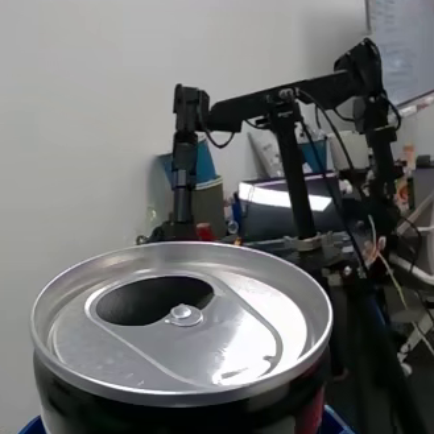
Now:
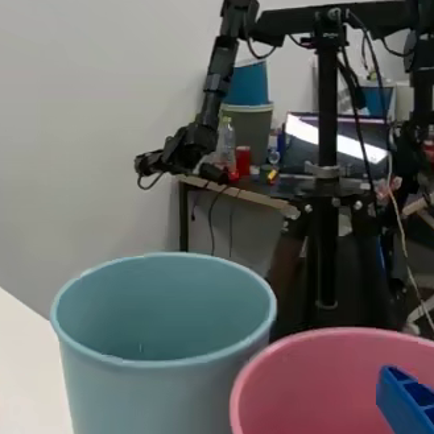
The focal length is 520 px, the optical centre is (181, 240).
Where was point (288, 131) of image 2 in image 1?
[241, 199]
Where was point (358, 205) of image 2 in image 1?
[347, 270]
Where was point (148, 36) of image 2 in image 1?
[89, 135]
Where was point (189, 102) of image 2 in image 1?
[140, 190]
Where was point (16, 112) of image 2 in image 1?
out of view
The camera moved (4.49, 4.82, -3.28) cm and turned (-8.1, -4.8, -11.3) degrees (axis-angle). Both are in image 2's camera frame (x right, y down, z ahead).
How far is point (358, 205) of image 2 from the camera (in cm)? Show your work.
Match in image 1: (347, 270)
Lens distortion: small
With the camera's turn undone = (347, 270) rotated by (8.1, 4.8, 11.3) degrees = (394, 234)
Parallax in x = 394 - 358 = 36 px
Pixels from centre = 394 - 181 = 213 px
Depth = (focal length * move right - pixels from centre * move ahead) / parallax = (520 * 4.49 - 213 * (-3.28)) / 36 = (2334.8 - (-698.64)) / 36 = 3033.44 / 36 = 84.3 cm
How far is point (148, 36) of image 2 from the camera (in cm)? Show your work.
Match in image 1: (89, 135)
Lens distortion: small
With the camera's turn undone = (89, 135) rotated by (8.1, 4.8, 11.3) degrees = (161, 45)
Parallax in x = 161 - 148 = 13 px
Pixels from centre = 161 - 181 = -20 px
Depth = (focal length * move right - pixels from centre * move ahead) / parallax = (520 * 4.49 - (-20) * (-3.28)) / 13 = (2334.8 - 65.6) / 13 = 2269.2 / 13 = 174.6 cm
